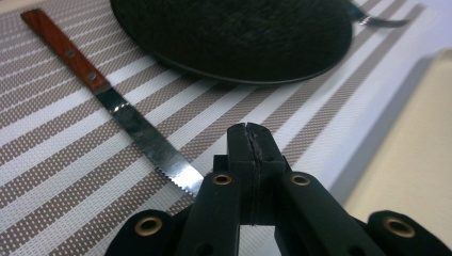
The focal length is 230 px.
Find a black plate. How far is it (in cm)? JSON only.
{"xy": [253, 42], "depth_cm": 19.1}
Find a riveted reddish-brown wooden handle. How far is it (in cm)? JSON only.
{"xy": [35, 17], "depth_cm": 17.2}
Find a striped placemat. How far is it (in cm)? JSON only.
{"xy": [80, 180], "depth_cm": 12.4}
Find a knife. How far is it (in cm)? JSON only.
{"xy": [159, 150], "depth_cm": 13.7}
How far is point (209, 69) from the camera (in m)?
0.15
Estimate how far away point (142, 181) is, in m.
0.13
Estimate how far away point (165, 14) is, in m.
0.19
